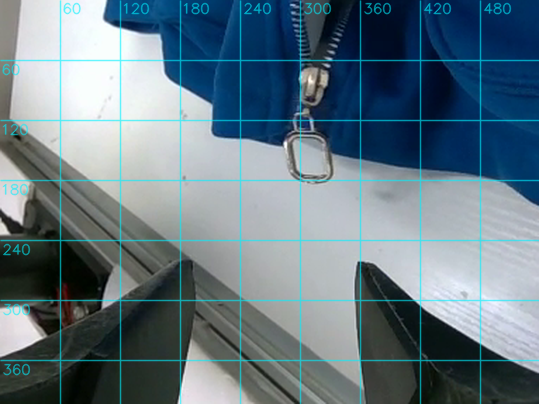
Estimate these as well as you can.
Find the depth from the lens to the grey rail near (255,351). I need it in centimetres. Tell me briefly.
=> Roughly 29.6 cm.
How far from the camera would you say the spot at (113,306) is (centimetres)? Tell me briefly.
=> Close to 11.1 cm.
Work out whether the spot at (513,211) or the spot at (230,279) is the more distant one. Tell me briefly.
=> That would be the spot at (230,279).
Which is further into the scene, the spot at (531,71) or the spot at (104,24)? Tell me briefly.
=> The spot at (104,24), it's more distant.
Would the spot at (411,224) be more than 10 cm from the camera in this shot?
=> Yes
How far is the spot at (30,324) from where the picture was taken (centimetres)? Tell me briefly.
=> It's roughly 56.7 cm from the lens.
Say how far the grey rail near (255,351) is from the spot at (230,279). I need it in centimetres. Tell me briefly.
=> They're about 4.3 cm apart.
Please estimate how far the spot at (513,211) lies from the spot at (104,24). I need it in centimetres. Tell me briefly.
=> Somewhere around 37.7 cm.
